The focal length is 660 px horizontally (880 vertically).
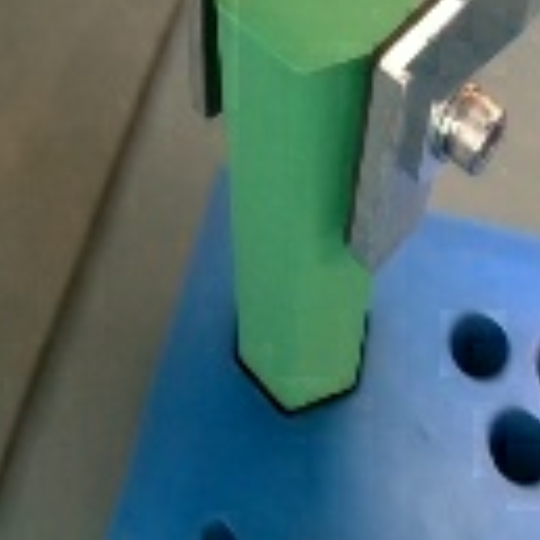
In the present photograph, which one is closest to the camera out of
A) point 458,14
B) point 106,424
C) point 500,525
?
point 458,14

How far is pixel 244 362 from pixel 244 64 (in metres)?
0.084

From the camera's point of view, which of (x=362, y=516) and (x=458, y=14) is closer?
(x=458, y=14)

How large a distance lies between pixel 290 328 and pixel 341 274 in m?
0.017

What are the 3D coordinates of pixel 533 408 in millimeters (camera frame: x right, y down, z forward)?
(77, 30, 191)

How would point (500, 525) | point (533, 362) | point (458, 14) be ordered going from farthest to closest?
1. point (533, 362)
2. point (500, 525)
3. point (458, 14)

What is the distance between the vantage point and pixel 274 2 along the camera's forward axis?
12.6cm

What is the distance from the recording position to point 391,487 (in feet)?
0.593

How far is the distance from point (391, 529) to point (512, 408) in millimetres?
47

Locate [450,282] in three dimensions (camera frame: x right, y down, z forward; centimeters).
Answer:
(5.8, 0.3, 21.1)

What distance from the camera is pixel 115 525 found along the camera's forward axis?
178 millimetres

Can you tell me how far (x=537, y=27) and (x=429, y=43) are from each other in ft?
0.870

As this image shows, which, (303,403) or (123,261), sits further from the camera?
(123,261)

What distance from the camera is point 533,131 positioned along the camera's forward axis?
0.309 m

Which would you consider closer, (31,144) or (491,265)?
(491,265)

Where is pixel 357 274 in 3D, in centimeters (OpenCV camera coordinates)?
(2.2, 0.1, 16.1)

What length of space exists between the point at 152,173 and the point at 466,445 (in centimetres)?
17.3

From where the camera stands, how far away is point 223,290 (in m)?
0.213

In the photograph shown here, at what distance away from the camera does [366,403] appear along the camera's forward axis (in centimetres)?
19.2

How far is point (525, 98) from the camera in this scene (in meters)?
0.318

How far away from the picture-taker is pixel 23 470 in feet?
0.778

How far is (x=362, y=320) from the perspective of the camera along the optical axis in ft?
0.577
